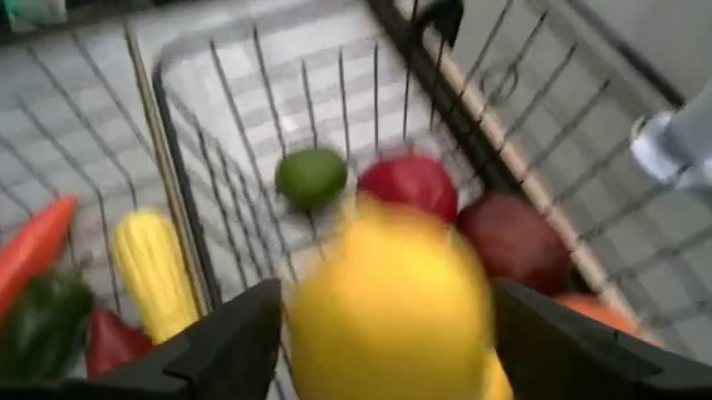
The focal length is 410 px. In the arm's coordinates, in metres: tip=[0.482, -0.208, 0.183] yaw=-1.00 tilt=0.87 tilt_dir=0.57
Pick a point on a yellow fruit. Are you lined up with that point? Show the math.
Yellow fruit: pixel (389, 329)
Where the gripper would land if it went straight down: (382, 296)
Gap right in the picture: about -0.001 m
Gap up in the picture: about -0.016 m
Picture right, in the arm's axes = (cos(yaw), sin(yaw)) = (cos(-1.00), sin(-1.00)) = (0.540, -0.841)
Picture up, in the arm's axes = (-sin(yaw), cos(yaw)) = (0.841, 0.540)
Move = gap right * picture right + gap up * picture up = -0.001 * (0.540, -0.841) + (-0.016) * (0.841, 0.540) = (-0.014, -0.008) m
Target = tip + move = (0.482, -0.208) + (-0.014, -0.008) = (0.468, -0.216) m
Distance to move = sqrt((-0.014)^2 + (-0.008)^2) = 0.016 m
Lined up (within 0.02 m)? 0.016 < 0.02, so yes
